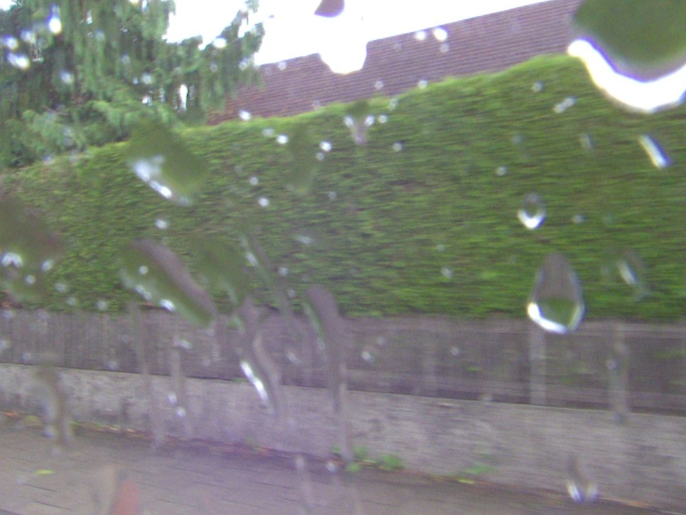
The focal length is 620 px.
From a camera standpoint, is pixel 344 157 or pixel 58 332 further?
pixel 58 332

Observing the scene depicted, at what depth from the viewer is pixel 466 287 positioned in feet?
13.7

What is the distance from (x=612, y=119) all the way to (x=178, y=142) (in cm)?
344

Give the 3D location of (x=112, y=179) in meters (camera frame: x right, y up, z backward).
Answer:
(-2.16, 0.70, -5.73)

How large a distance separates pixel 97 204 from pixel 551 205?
407 centimetres

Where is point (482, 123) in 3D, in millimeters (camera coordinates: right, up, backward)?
(897, 837, -4176)

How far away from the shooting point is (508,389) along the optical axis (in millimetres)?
4071

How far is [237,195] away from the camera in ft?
16.4

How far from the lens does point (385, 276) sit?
14.5 ft

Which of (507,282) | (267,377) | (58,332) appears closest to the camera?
(507,282)

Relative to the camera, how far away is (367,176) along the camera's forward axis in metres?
4.51

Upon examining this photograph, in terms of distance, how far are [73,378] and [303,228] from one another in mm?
2964

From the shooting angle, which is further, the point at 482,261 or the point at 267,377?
the point at 267,377

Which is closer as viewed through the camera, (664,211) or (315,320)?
(664,211)

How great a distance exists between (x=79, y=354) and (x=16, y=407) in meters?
0.94

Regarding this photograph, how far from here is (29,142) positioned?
7864 mm

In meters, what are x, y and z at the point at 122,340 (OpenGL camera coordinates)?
(-2.09, -0.75, -5.71)

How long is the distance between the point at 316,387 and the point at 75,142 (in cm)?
472

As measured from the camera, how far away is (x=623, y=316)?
3.78 metres

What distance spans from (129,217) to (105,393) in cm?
162

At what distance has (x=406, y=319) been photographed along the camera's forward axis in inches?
174

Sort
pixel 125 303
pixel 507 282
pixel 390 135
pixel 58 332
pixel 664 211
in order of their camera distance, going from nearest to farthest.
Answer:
1. pixel 664 211
2. pixel 507 282
3. pixel 390 135
4. pixel 125 303
5. pixel 58 332

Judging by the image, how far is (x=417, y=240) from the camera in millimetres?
4307
